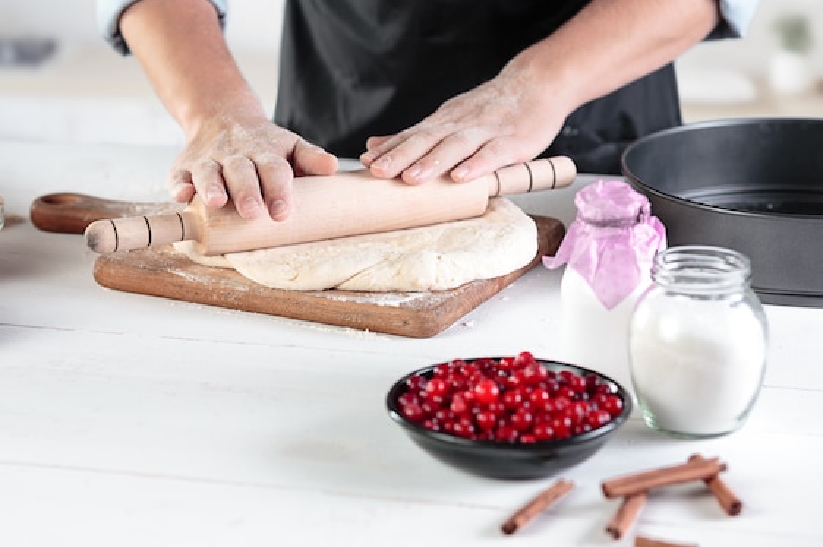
What's the depth of the cranberry in bowl at x=510, y=414 in this frame?
[A] 0.2 metres [B] 0.3 metres [C] 1.3 metres [D] 0.7 metres
Answer:
C
What's the biggest dimension of the wooden rolling pin?
[A] 0.8 metres [B] 0.4 metres
Answer:
B
Does the glass jar at x=697, y=342 stretch wider than 0.2 metres?
[A] No [B] Yes
Answer:
A
Measure longest side of the raw dough at x=394, y=256. Roughly is fine.
Answer:
0.3 metres
Is the glass jar at x=697, y=342 nearer the camera than the raw dough at x=394, y=256, or is it the reverse?
[A] the glass jar [B] the raw dough
Answer:
A
Is the breadth of the bottle with pink cloth cover smaller than 0.04 metres?
[A] Yes [B] No
Answer:
B
camera to the bottle with pink cloth cover distance pls
[A] 1.4 metres [B] 2.7 metres
Answer:
A
